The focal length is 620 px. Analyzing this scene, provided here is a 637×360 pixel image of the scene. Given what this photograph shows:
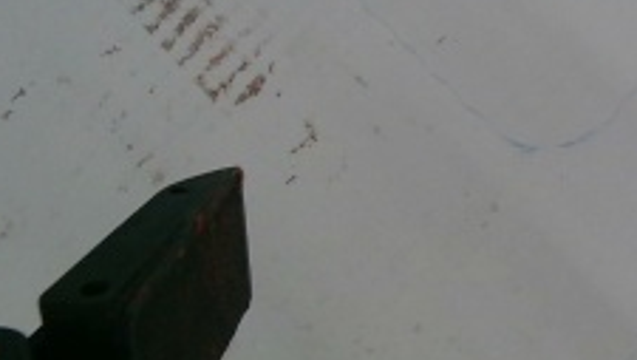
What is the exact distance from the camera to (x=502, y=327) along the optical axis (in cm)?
24.0

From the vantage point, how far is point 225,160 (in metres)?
0.275

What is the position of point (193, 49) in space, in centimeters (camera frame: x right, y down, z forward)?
(-5.4, -5.8, 28.7)

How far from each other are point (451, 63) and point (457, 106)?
19 millimetres

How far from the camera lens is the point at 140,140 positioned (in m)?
0.284

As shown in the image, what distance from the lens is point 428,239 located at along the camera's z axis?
0.252 meters

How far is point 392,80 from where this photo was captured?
267 millimetres

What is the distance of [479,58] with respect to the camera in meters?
0.261

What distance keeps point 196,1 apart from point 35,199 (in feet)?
0.363

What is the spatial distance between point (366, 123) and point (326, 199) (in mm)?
37

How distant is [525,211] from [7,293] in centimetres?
21.9

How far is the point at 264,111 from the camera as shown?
275 millimetres

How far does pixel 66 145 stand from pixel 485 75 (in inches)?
7.28

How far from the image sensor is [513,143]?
0.252 meters

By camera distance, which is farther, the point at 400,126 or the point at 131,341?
the point at 400,126

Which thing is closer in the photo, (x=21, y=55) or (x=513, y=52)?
(x=513, y=52)

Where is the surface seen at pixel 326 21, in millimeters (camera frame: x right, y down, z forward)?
(5, -71, 277)

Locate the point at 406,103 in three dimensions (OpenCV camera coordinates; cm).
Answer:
(3.8, -3.3, 26.4)

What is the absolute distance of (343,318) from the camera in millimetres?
253

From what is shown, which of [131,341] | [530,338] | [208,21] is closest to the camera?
[131,341]

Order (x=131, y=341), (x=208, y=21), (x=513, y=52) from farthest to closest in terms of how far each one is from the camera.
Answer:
(x=208, y=21)
(x=513, y=52)
(x=131, y=341)

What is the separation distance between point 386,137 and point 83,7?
0.152 metres

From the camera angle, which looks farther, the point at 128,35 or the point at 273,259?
the point at 128,35
